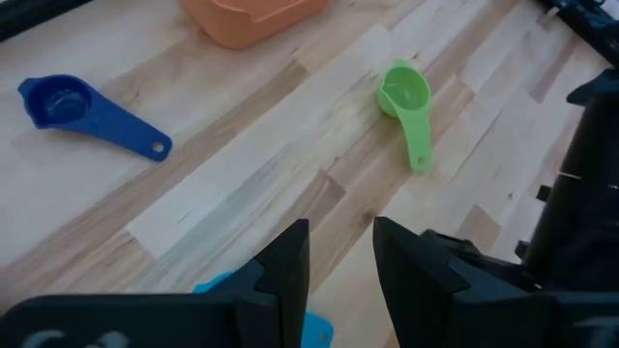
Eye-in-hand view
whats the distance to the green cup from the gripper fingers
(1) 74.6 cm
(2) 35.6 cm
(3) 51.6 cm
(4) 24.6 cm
(2)
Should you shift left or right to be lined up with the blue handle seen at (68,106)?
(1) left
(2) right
(1)
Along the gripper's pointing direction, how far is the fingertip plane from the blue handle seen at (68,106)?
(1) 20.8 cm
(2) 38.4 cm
(1)
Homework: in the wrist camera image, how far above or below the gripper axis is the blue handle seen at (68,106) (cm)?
up 1.7 cm
